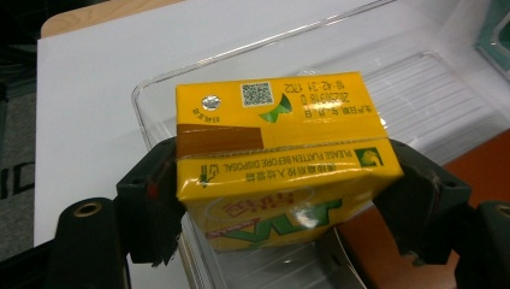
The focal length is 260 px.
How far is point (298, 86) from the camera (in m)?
0.08
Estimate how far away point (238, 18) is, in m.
0.28
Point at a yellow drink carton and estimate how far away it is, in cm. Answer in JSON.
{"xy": [288, 161], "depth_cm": 6.9}
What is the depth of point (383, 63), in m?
0.24
